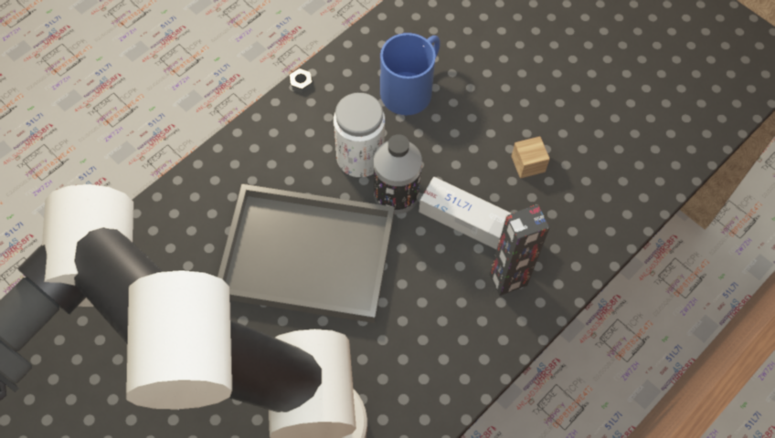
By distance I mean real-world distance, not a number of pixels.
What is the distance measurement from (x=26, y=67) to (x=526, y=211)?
158.9cm

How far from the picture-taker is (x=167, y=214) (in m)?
1.444

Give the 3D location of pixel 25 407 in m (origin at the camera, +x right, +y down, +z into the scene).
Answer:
(-0.501, 0.261, 1.312)

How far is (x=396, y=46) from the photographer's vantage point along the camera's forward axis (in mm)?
1488

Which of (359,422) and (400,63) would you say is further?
(400,63)

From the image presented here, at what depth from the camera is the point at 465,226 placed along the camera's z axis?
141.3 centimetres

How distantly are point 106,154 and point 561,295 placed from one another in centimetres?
127.6

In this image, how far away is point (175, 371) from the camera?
0.874m

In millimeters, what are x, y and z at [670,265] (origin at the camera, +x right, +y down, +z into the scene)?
(635, 106, 2130)

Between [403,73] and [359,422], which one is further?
[403,73]

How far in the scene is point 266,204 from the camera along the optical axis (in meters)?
1.450

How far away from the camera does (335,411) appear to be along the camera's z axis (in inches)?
42.19

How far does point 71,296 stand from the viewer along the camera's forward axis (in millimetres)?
1053

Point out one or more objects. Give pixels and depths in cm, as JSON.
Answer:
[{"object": "block", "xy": [530, 157], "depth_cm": 144.8}, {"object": "bottle", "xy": [397, 174], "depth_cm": 134.9}]

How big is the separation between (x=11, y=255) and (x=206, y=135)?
1.692 ft

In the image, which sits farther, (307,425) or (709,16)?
(709,16)

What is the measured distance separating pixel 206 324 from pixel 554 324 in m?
0.628

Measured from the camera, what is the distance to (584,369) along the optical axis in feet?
6.635
